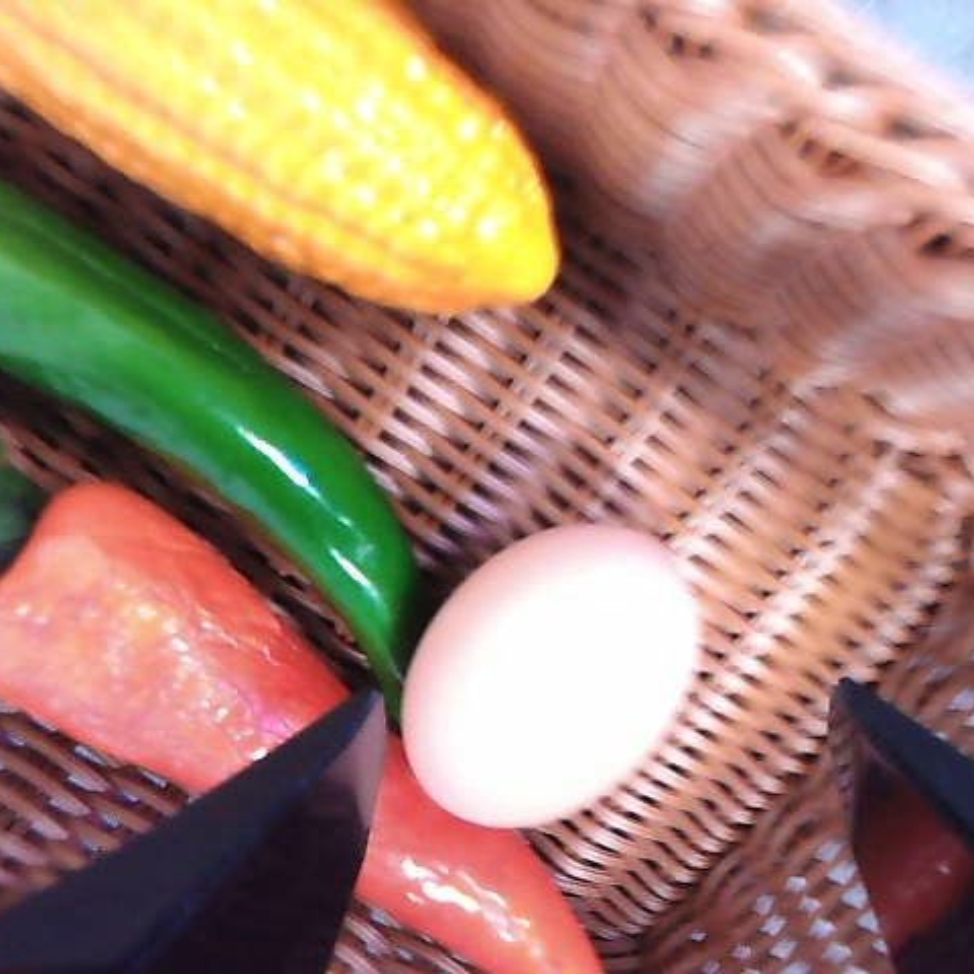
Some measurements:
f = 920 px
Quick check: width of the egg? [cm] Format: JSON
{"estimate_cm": 6}
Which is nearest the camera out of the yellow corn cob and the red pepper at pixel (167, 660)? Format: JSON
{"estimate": "yellow corn cob"}
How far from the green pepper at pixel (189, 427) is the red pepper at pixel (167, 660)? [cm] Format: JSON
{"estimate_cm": 4}
